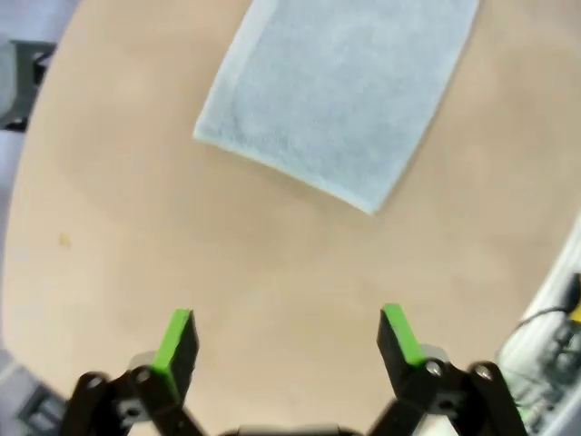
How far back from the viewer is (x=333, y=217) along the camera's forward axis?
28.2 centimetres

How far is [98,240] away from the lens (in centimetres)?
29.7

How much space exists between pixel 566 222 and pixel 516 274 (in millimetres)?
87

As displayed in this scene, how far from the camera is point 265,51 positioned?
0.251 meters

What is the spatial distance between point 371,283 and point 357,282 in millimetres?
14

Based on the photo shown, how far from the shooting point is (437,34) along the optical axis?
0.783ft

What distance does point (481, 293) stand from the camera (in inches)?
11.52

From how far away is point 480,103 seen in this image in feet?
0.824

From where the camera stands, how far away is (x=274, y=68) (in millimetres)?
254

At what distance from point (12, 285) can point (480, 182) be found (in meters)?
0.558

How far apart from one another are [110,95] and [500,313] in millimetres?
455

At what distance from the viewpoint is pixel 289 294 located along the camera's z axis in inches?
11.81

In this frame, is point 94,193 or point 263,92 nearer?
point 263,92

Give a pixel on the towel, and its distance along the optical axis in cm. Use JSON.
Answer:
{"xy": [339, 99], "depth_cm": 25.8}

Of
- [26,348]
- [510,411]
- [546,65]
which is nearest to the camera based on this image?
[510,411]

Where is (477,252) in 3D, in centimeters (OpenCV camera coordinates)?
(18.3, 2.8, 28.3)

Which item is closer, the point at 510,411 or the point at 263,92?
the point at 510,411

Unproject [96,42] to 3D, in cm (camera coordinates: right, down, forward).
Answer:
(-19.0, -17.9, 25.0)
